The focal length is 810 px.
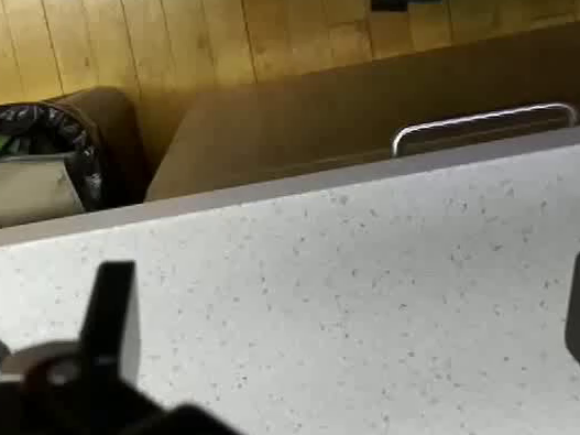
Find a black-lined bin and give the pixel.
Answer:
[119, 145]

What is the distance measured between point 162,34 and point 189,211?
0.951m

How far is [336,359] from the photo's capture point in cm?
37.5

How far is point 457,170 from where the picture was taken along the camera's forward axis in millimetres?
360

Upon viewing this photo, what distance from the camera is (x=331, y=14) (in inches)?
49.35

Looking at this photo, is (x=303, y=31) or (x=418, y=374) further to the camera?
(x=303, y=31)

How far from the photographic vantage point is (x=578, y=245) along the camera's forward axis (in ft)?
1.215

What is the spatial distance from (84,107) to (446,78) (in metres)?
0.524

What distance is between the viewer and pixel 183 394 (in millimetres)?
375

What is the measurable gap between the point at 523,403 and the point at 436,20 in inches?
37.75

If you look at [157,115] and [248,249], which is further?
[157,115]

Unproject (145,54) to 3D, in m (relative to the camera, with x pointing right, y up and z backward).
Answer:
(-0.229, 0.258, -1.258)

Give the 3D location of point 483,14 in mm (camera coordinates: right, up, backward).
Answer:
(288, 306, -1255)

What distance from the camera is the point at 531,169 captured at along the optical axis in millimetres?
361

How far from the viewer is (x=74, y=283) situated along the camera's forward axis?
36.0 cm

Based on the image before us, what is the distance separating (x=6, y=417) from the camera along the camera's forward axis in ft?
0.363

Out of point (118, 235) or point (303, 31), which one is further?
point (303, 31)

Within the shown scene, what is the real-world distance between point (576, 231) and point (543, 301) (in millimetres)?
34
